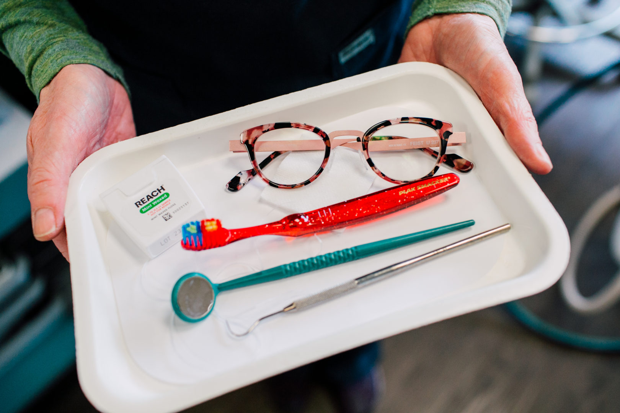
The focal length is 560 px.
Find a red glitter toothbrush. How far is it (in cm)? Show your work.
Location: (320, 216)
Opposite edges: (181, 244), (458, 181)
Apparent span = sqrt((458 - 181)^2 + (244 - 181)^2) = 284 px
Real span ≈ 15.3 cm
Distance from the camera = focal length * real span / apparent span = 560 * 15.3 / 284 = 30.2 cm
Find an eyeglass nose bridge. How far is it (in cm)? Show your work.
Location: (346, 141)
Opposite edges: (329, 138), (361, 139)
Apparent span = sqrt((361 - 329)^2 + (139 - 138)^2) = 32 px
Real span ≈ 1.9 cm
Distance from the camera = focal length * real span / apparent span = 560 * 1.9 / 32 = 33.2 cm
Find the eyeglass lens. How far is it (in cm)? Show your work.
Location: (403, 150)
Opposite edges: (368, 152), (439, 148)
Apparent span = sqrt((439 - 368)^2 + (152 - 148)^2) = 71 px
Real span ≈ 4.2 cm
Distance from the camera = focal length * real span / apparent span = 560 * 4.2 / 71 = 33.1 cm
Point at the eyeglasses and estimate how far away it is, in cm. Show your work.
Location: (377, 147)
Opposite edges: (234, 150), (462, 141)
Apparent span = sqrt((462 - 234)^2 + (150 - 141)^2) = 228 px
Real span ≈ 13.5 cm
Distance from the camera = focal length * real span / apparent span = 560 * 13.5 / 228 = 33.2 cm
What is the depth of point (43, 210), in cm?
29.9
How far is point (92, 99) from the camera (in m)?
0.359
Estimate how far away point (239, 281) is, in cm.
28.4
